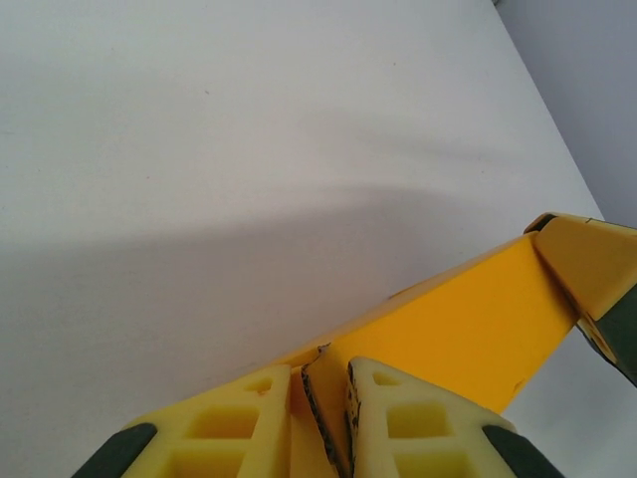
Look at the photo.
Q: The spot at <380, 24> from the spot at <345, 211>, distance, in cm? Just the number.
A: 21.6
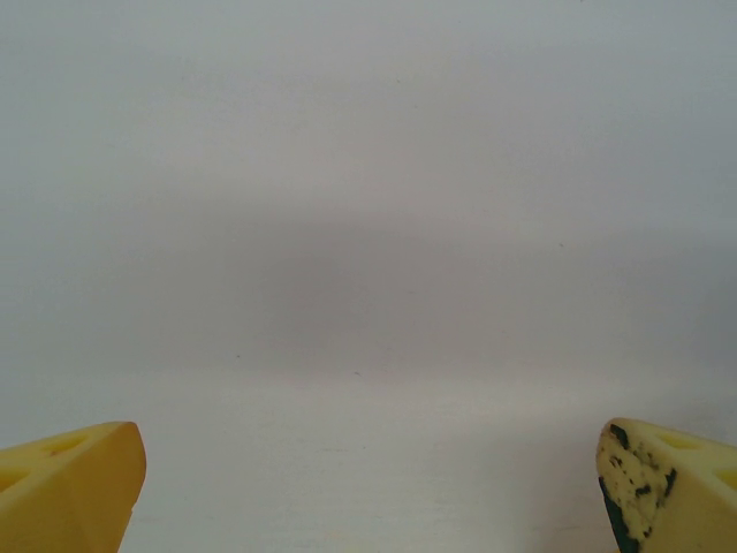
Q: The spot at <329, 55> from the spot at <538, 116>, distance, in cm? Just the number.
A: 15.5
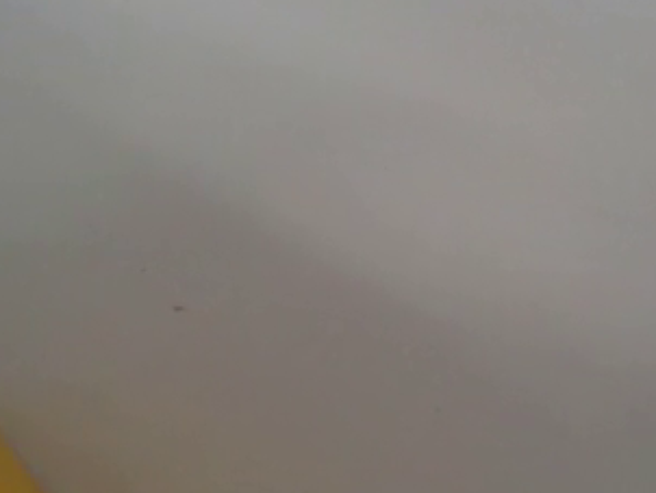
Q: The spot at <131, 235> from the spot at <539, 370>, distance, in cm? Just the number.
A: 12.2
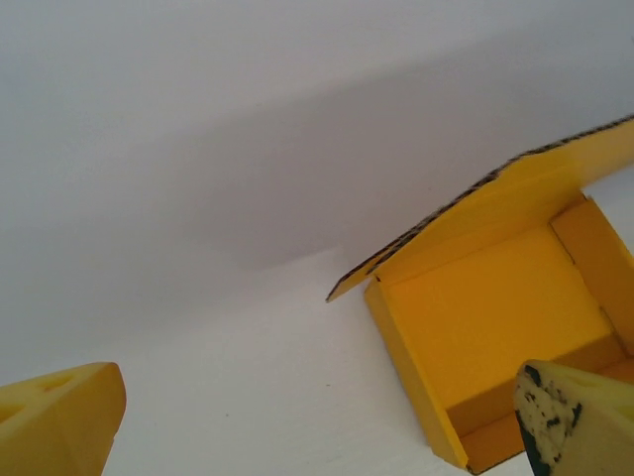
Q: The spot at <394, 288> from the spot at <385, 25>, distance, in cm? Just the number.
A: 21.9
